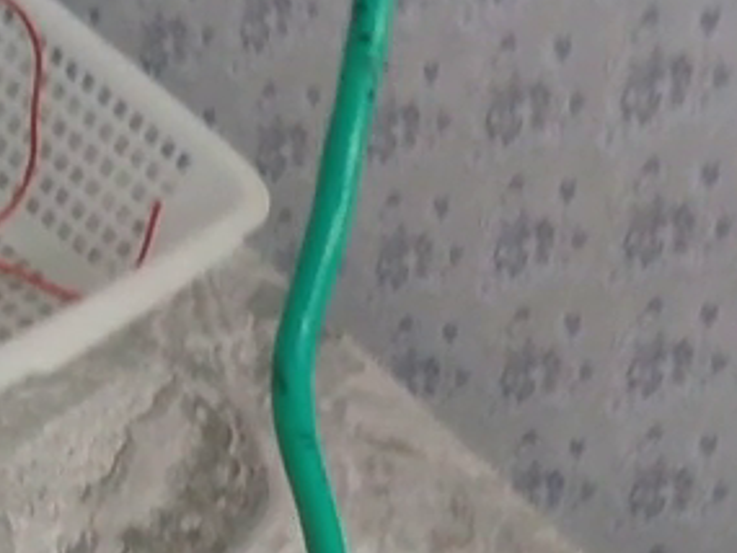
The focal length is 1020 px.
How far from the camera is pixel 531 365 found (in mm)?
675

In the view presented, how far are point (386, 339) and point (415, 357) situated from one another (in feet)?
0.079

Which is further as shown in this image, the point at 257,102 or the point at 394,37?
the point at 257,102

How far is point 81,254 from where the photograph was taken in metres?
0.534

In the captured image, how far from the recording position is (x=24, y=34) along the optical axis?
52.5 cm

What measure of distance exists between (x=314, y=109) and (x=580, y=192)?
0.191 metres

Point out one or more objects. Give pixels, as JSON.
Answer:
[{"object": "green cable", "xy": [327, 275]}]

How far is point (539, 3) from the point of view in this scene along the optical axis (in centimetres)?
61.5

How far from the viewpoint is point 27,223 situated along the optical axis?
0.535 meters

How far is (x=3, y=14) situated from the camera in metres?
0.525

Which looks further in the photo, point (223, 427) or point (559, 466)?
point (559, 466)

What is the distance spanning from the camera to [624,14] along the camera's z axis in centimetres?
59.4

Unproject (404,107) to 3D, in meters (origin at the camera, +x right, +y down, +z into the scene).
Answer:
(0.024, -0.109, 0.670)

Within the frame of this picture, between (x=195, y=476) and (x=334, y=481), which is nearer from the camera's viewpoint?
(x=195, y=476)

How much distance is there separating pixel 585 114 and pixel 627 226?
7.2cm

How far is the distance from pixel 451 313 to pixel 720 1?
25.8 cm

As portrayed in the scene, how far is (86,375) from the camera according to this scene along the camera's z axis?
498 mm

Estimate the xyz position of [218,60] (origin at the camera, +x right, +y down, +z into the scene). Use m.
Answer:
(-0.103, -0.149, 0.723)
